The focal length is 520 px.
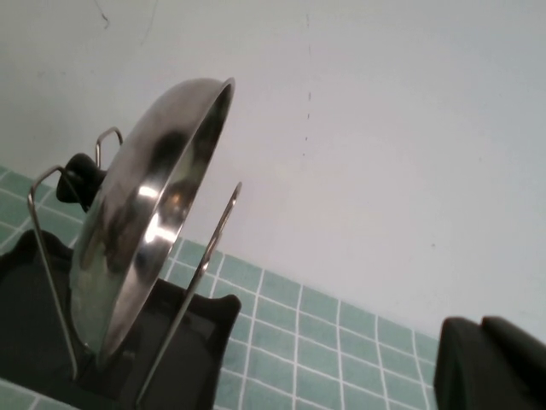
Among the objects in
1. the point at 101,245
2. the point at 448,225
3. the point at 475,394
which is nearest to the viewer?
the point at 475,394

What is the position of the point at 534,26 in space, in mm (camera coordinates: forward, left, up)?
(456, -230, 166)

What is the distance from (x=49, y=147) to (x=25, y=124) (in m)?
0.031

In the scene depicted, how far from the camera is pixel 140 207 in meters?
0.273

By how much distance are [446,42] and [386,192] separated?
0.515ft

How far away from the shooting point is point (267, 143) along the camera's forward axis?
524 millimetres

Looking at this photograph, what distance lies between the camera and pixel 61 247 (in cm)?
46.9

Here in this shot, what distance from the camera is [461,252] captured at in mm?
579

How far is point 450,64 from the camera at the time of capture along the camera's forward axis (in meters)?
0.476

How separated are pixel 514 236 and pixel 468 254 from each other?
0.163 ft

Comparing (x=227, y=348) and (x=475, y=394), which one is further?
(x=227, y=348)

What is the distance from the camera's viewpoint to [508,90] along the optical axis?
0.485 m

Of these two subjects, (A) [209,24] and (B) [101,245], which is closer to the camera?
(B) [101,245]

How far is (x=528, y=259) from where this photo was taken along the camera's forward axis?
0.577 m

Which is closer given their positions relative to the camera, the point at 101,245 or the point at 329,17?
the point at 101,245

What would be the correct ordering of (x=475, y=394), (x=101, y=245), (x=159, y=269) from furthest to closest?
(x=159, y=269), (x=101, y=245), (x=475, y=394)

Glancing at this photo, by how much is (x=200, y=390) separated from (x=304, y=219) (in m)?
0.221

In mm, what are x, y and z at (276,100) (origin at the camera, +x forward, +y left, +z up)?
(501, -5, 112)

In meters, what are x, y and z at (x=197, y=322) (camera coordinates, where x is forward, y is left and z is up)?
(0.482, 0.068, -0.099)

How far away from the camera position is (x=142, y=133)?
0.296m

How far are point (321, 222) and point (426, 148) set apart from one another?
134 mm

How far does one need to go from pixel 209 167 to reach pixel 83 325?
262 mm

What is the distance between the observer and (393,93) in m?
0.492
